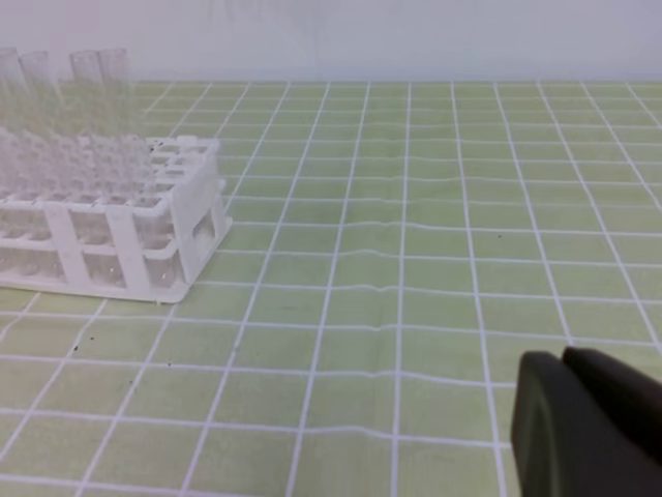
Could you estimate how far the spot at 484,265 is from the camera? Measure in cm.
42.7
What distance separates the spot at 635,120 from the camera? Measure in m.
0.621
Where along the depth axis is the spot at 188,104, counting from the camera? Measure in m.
0.709
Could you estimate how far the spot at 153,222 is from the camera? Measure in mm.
406
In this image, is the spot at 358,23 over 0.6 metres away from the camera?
yes
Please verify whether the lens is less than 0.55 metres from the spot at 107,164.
yes
